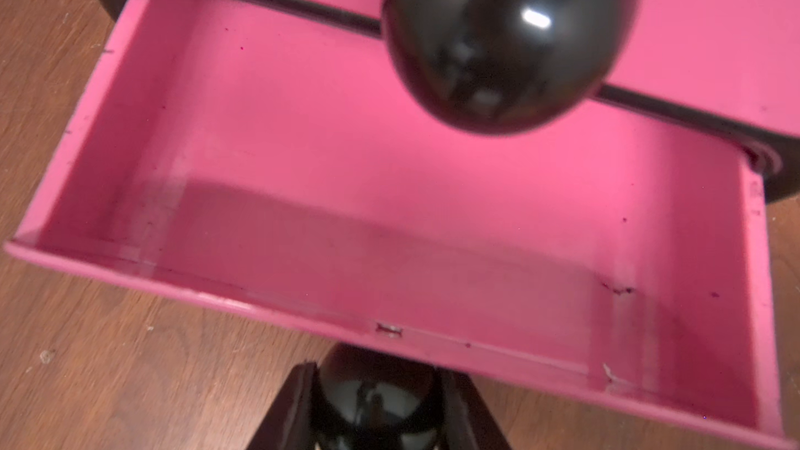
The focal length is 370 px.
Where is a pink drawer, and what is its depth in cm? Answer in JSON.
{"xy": [255, 184], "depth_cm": 10.5}
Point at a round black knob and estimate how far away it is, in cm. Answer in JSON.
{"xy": [376, 402], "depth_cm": 7.7}
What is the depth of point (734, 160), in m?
0.097
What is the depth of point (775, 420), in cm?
8.1
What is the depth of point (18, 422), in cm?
15.6
